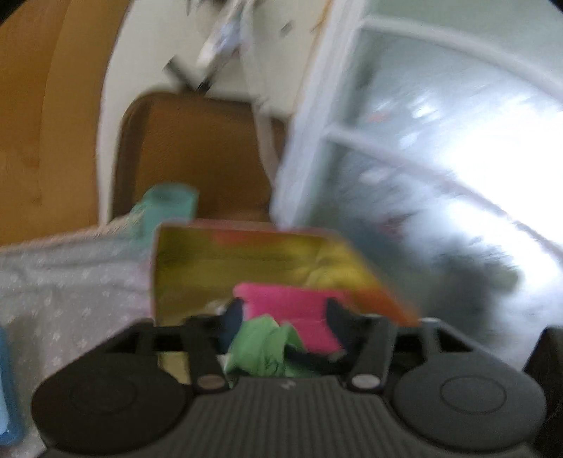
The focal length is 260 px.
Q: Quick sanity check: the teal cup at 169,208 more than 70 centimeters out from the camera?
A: no
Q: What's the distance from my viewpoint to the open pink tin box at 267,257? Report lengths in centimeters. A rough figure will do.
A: 43
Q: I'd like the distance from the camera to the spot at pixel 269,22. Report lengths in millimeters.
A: 349
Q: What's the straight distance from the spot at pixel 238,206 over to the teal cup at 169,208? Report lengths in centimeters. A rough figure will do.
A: 16
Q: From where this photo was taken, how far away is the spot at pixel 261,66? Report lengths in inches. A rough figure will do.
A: 16
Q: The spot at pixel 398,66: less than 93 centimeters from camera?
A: yes
